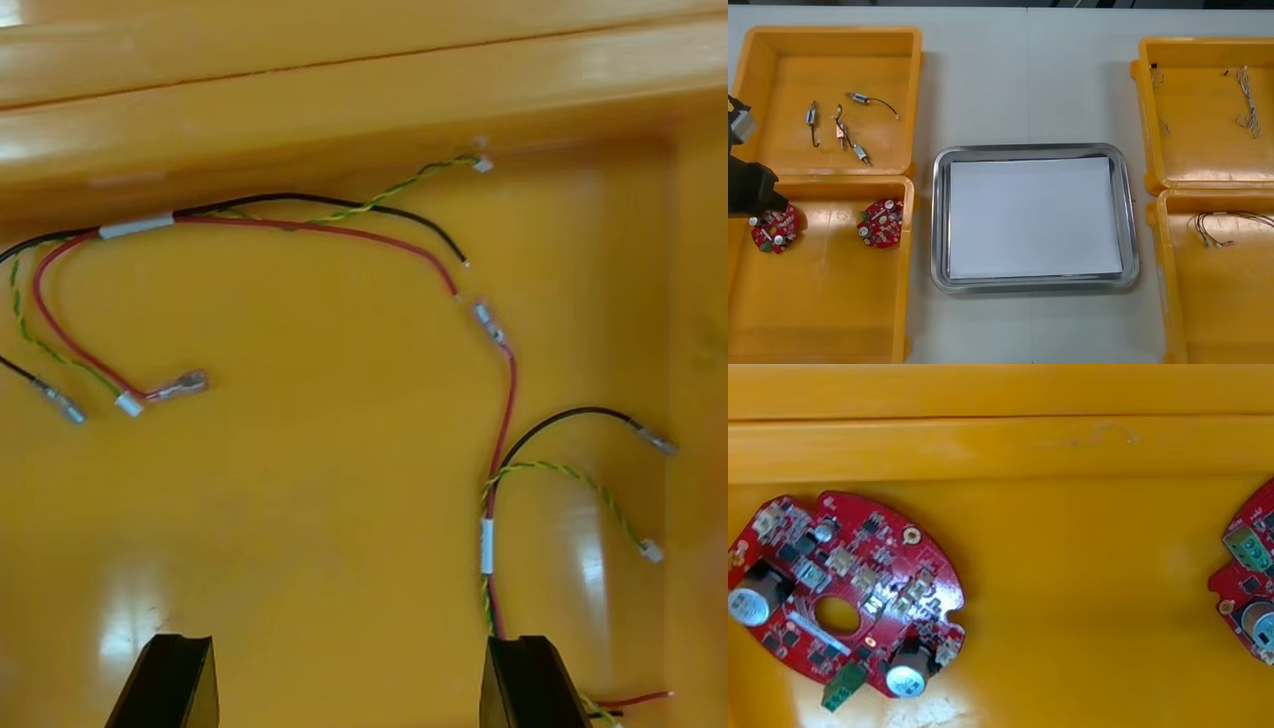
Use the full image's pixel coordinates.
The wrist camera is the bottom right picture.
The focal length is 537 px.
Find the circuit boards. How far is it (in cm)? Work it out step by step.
Pixel: (851, 595)
Edges: (760, 509), (933, 674)
Span in the image = √((933 − 760)² + (674 − 509)²) = 239 px
True span ≈ 8.9 cm
Depth = focal length × true span / span in the image = 537 × 8.9 / 239 = 20.0 cm
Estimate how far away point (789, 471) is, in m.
0.134
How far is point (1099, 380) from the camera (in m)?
0.131
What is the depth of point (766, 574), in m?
0.198
